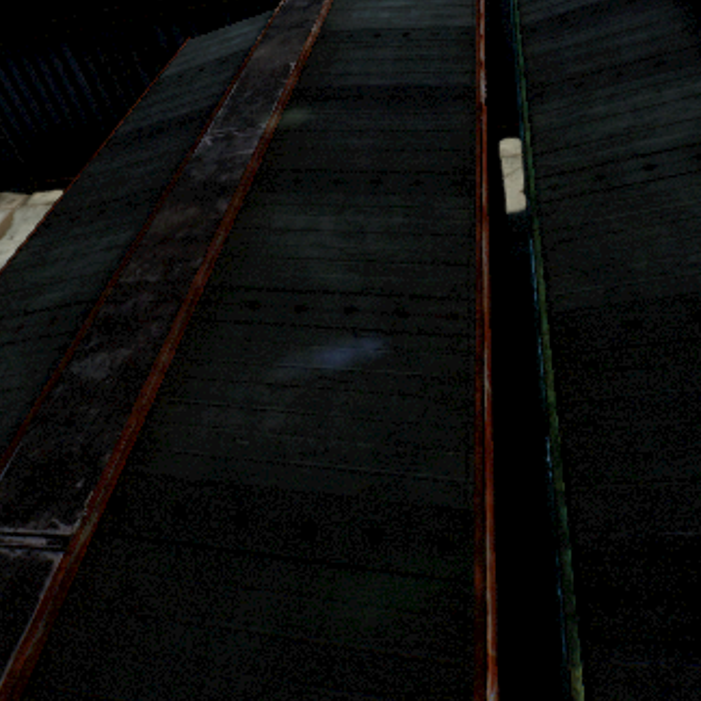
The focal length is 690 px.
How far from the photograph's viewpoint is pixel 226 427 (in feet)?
10.0

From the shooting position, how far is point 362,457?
2916 mm

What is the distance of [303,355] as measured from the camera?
330cm

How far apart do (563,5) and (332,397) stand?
4348 millimetres

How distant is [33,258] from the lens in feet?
15.1

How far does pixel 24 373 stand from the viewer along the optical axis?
3.62m

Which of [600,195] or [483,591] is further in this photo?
[600,195]

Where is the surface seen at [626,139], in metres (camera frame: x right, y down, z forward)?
(1.61, -1.24, 3.98)

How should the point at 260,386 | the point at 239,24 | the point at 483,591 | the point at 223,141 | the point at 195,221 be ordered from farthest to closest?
the point at 239,24 > the point at 223,141 > the point at 195,221 > the point at 260,386 > the point at 483,591

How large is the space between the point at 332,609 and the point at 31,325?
8.13 ft

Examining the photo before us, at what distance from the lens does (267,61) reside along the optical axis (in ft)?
17.5

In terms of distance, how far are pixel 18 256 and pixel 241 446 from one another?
276 cm

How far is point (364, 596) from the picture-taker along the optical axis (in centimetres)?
256

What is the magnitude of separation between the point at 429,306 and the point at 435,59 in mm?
2866

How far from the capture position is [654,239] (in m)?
3.38

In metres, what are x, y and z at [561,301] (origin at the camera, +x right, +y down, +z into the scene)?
(0.99, -0.24, 3.33)

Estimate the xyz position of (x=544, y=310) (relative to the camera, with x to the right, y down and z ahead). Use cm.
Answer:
(90, -20, 333)

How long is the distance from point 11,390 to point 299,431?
1.61 m

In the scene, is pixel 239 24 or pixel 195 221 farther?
pixel 239 24

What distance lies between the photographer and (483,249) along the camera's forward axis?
376 cm

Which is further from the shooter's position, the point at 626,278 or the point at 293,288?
the point at 293,288

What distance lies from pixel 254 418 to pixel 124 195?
2500 mm

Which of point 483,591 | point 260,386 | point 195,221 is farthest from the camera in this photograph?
point 195,221
